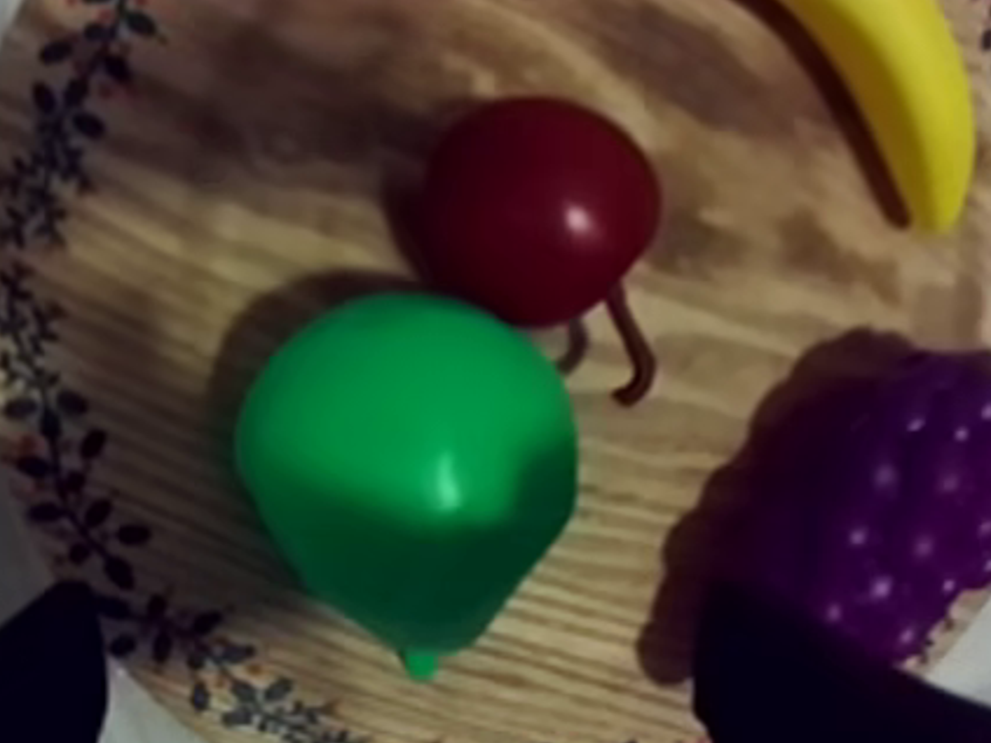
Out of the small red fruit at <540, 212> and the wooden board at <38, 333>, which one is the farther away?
the wooden board
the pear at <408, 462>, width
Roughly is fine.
roughly 64 mm
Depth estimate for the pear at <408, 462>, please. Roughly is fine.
roughly 161 mm
